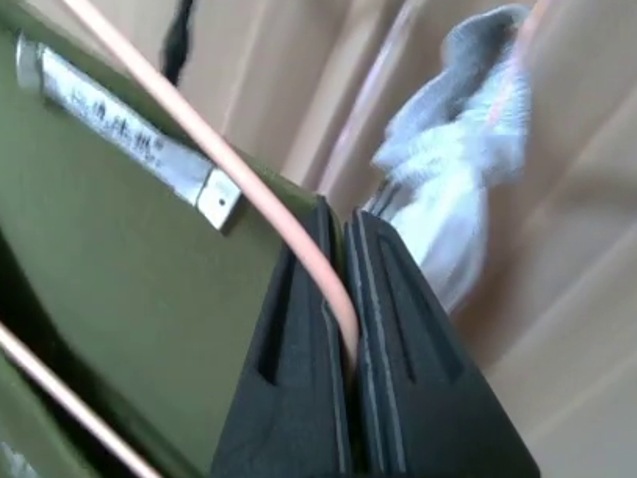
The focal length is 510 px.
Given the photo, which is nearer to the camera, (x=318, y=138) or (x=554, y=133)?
(x=554, y=133)

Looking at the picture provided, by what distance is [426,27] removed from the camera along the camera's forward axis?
635mm

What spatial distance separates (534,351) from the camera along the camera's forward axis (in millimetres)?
678

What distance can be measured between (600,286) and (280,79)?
1.694 ft

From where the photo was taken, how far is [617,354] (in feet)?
1.986

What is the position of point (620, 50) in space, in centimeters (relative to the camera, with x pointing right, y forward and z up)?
(30.0, 51.6, 18.7)

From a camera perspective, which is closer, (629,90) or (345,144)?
(629,90)

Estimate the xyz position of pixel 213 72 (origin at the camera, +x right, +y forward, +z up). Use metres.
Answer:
(-0.183, 0.887, 0.289)

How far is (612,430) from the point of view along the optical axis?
0.630 meters

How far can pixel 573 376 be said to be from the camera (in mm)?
649

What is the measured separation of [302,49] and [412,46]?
0.531 ft

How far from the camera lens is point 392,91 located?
0.680m

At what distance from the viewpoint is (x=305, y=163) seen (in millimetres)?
821

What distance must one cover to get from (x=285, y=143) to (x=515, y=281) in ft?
1.328

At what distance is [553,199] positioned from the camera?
0.608 metres

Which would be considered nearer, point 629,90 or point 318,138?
point 629,90

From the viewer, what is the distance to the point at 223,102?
924mm

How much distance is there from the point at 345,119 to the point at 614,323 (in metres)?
0.435

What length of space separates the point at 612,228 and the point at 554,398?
242 mm

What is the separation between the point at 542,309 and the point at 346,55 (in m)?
0.425

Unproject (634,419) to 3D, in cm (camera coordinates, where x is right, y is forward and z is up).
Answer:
(37.6, 60.9, -21.4)
